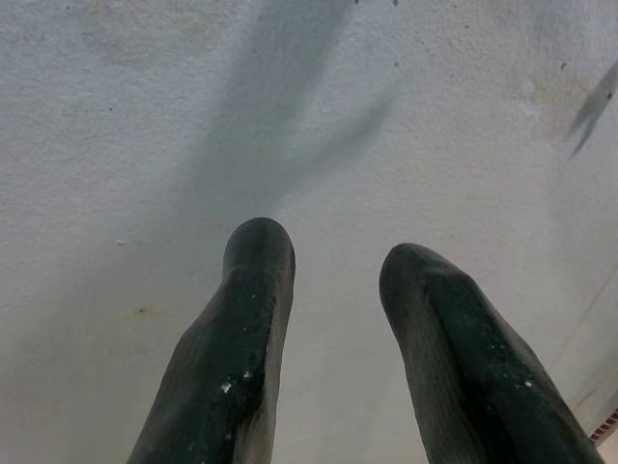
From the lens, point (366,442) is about 49.7 cm away.
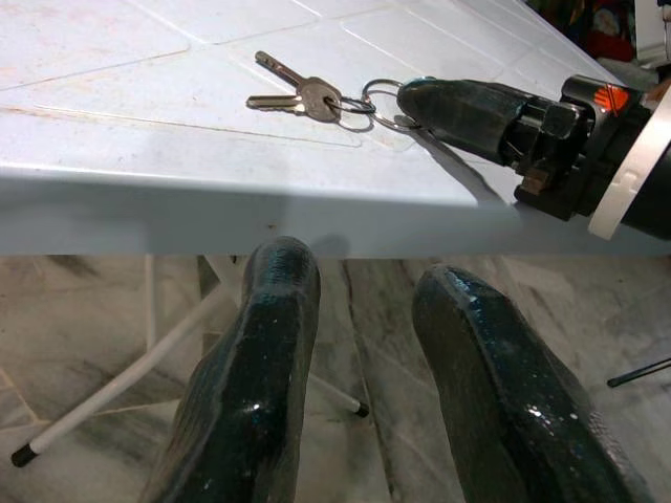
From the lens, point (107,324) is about 83.2 cm away.
